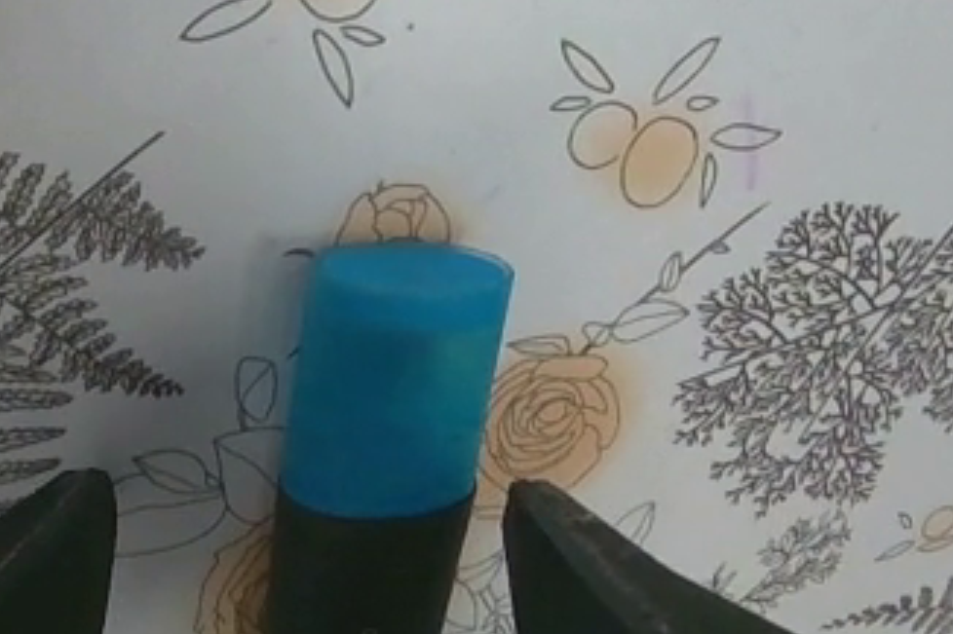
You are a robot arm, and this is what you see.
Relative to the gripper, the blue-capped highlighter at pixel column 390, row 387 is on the right.
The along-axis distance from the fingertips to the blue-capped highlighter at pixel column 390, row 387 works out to 0.6 cm.
